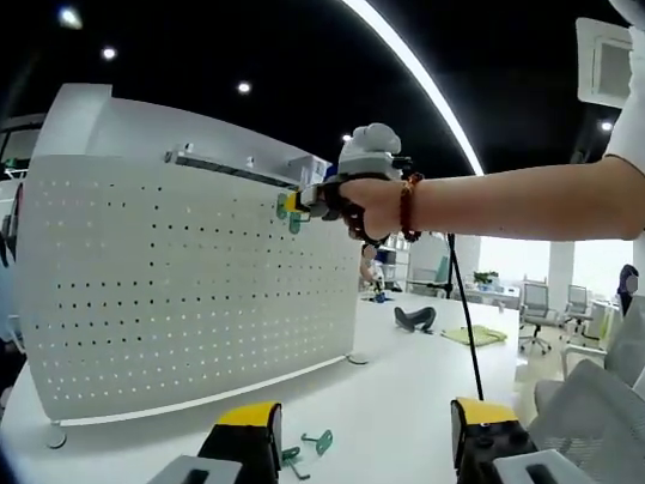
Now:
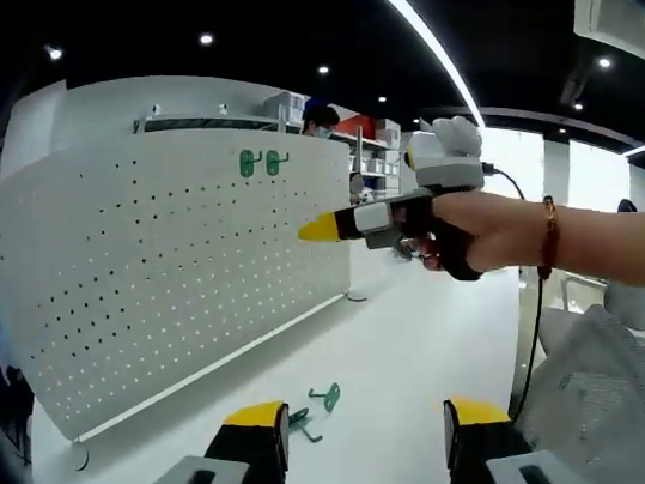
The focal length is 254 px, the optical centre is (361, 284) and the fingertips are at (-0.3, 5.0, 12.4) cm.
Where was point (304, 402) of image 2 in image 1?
[296, 443]
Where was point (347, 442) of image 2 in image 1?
out of view
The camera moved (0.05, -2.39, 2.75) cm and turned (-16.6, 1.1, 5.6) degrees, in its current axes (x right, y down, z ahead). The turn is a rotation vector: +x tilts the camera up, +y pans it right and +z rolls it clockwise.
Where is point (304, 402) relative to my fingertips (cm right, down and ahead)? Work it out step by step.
In image 1: (296, 443)
Lens distortion: too large to triangulate
Depth by eye ≈ 31.1 cm
Right of the camera ≈ -7.8 cm
Down from the camera ≈ 15.9 cm
Offset = (right, down, depth) - fingertips = (-7.8, 15.9, 31.1) - (-0.3, 5.0, 12.4) = (-7.5, 10.9, 18.7) cm
Is that point where the fingertips would close? no
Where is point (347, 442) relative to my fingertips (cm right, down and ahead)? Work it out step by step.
In image 1: out of view, so can't triangulate
Depth by eye ≈ 25.3 cm
Right of the camera ≈ -1.6 cm
Down from the camera ≈ 18.3 cm
Offset = (right, down, depth) - fingertips = (-1.6, 18.3, 25.3) - (-0.3, 5.0, 12.4) = (-1.3, 13.3, 12.9) cm
Is that point where the fingertips would close? no
